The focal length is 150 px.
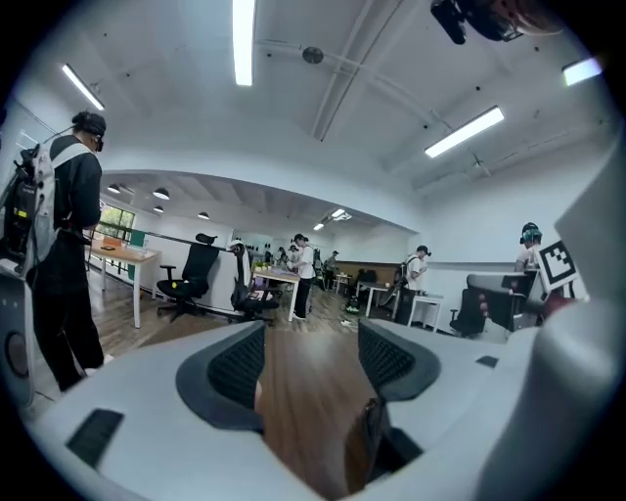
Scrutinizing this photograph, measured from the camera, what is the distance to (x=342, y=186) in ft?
8.41

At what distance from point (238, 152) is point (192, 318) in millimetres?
2695

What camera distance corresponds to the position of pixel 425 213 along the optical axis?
2985mm

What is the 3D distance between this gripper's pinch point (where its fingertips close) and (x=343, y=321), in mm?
3086

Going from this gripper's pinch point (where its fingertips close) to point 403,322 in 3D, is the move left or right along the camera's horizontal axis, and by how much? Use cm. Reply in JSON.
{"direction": "right", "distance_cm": 166.6}

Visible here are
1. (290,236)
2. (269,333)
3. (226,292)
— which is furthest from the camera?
(290,236)

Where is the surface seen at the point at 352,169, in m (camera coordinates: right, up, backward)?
(0.808, 1.579, -2.626)

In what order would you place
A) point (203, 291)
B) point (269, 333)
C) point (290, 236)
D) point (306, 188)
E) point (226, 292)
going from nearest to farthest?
point (269, 333), point (203, 291), point (226, 292), point (306, 188), point (290, 236)

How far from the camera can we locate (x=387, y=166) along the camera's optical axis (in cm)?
270.7

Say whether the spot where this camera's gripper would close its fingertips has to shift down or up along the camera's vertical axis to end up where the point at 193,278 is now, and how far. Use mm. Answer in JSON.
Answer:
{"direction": "down", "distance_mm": 291}

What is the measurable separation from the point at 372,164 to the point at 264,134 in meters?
2.22

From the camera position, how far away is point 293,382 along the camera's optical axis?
282 millimetres

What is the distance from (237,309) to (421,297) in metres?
2.91

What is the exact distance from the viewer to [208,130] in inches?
77.24

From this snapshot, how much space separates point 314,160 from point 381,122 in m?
1.36

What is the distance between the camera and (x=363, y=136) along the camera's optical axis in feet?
7.47

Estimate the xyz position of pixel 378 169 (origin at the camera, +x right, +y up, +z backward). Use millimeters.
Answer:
(1425, 1724, -2770)

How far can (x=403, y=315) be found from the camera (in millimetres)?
2300

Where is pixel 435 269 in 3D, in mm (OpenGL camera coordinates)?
(2759, -429, -2693)

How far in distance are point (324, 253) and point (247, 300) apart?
3736 mm

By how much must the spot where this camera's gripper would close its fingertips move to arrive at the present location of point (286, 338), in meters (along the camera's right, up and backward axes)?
(-0.101, -0.273, -0.386)

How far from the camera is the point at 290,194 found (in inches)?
95.57

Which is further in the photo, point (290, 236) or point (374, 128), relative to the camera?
point (290, 236)

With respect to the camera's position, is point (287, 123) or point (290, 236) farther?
point (290, 236)

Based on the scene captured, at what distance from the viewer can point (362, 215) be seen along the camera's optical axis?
282.1cm

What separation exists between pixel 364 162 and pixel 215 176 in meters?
2.81

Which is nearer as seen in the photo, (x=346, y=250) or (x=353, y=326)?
(x=353, y=326)
